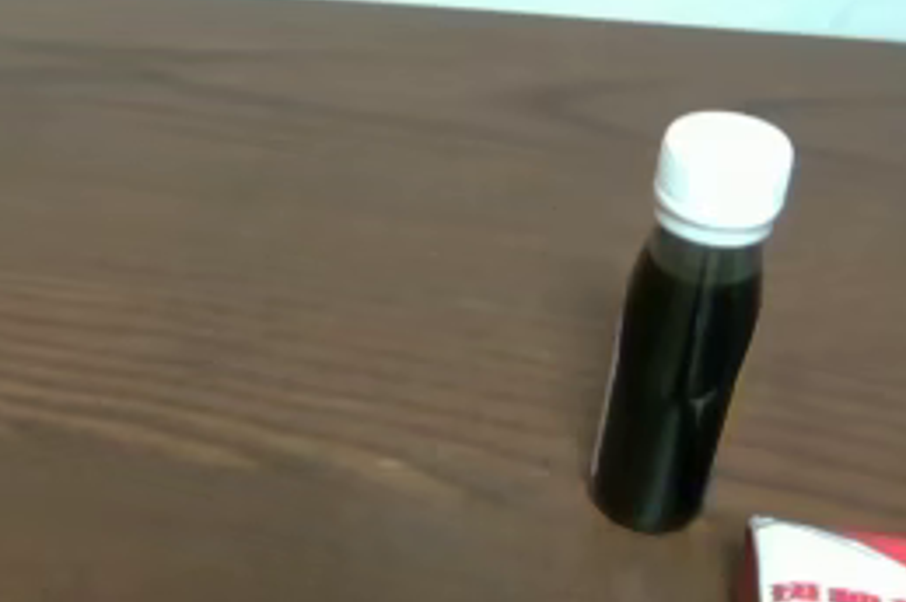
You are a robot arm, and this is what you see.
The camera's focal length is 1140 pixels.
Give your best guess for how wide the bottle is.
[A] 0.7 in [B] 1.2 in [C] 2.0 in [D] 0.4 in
B
